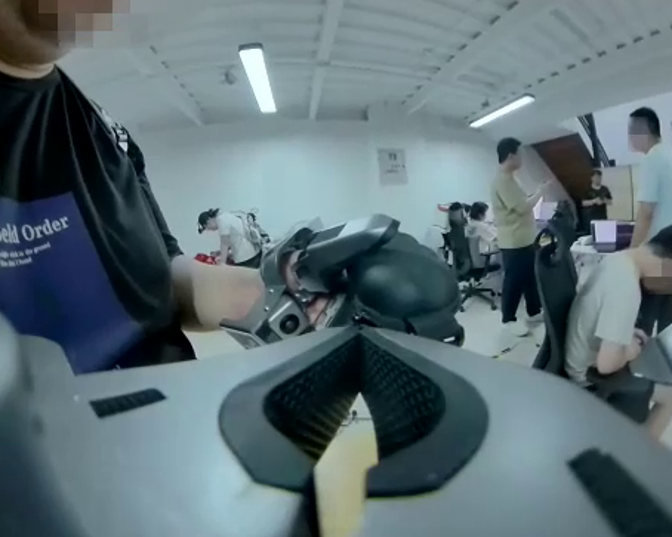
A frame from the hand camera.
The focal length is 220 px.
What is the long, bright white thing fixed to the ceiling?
It is a ceiling light.
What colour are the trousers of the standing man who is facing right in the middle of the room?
Black or very dark
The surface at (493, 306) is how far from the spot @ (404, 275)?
2.83m
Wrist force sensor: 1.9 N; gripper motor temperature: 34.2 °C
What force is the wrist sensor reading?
The wrist force sensor reads 1.9 N.
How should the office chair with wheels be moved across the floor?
Roll it slowly, clear of people
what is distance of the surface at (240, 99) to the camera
2.55m
